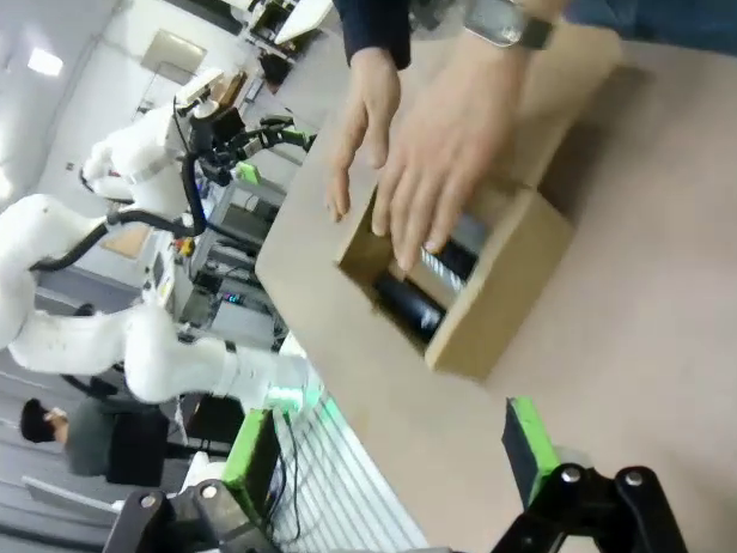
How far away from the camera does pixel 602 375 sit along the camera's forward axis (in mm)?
331

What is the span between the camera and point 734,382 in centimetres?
23.6

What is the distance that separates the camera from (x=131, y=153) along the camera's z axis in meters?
0.596

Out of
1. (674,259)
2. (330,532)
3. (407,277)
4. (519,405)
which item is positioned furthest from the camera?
(330,532)

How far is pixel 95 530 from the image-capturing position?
269.1cm

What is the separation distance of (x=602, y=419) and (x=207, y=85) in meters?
0.625

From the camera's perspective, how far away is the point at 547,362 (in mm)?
380

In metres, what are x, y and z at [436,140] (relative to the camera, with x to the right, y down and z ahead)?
(0.052, -0.104, 0.319)

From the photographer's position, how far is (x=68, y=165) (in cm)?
455.2

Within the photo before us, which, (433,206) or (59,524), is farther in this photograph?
(59,524)

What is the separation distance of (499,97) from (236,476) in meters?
0.297

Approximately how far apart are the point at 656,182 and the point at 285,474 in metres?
0.894

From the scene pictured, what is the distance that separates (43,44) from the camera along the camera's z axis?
261.1cm

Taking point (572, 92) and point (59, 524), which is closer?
point (572, 92)

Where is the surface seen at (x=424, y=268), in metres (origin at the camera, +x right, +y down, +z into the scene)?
(0.072, -0.010, 0.557)

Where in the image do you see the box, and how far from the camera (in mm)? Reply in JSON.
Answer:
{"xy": [504, 281], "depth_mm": 376}

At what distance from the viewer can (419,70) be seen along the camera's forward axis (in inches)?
28.30

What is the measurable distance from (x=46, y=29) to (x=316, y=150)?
351.5cm
